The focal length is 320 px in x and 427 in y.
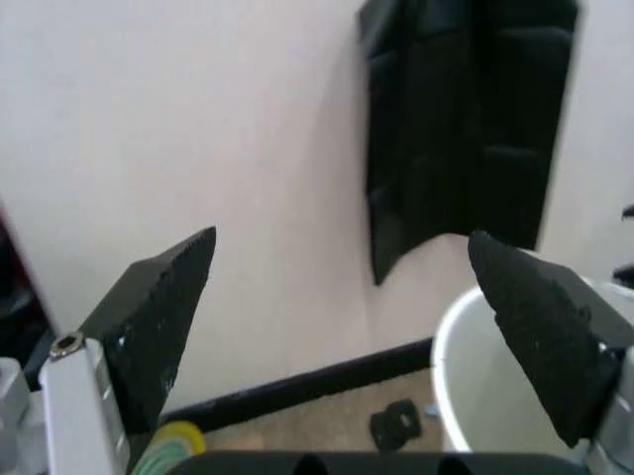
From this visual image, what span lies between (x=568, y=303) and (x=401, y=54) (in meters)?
0.342

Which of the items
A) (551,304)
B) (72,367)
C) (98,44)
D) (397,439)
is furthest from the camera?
(397,439)

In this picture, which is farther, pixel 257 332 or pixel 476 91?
pixel 257 332

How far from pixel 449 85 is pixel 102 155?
454mm

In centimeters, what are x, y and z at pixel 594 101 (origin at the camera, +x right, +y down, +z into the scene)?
(43.8, -16.6, 50.6)

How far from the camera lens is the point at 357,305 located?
56.0cm

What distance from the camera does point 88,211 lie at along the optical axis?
43.2cm

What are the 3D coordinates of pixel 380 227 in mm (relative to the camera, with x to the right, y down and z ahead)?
(88, -14, 441)

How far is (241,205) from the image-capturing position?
46.6 centimetres

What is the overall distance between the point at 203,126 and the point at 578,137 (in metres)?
0.583

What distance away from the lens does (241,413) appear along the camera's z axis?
58.9 cm

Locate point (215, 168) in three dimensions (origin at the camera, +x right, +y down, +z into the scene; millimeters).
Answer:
(-140, -75, 442)

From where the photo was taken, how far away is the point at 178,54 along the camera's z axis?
389 millimetres

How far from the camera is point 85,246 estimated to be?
44.7cm

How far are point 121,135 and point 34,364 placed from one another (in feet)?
1.053

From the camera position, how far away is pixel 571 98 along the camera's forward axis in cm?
49.8

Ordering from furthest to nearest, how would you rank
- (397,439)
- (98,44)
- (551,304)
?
(397,439)
(98,44)
(551,304)

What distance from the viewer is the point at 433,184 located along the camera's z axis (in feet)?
1.598

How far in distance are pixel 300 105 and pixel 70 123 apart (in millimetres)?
287

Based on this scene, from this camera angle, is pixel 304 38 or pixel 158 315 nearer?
pixel 158 315

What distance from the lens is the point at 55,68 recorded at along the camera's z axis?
0.372m

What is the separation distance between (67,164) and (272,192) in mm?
264

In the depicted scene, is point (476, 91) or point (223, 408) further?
point (223, 408)
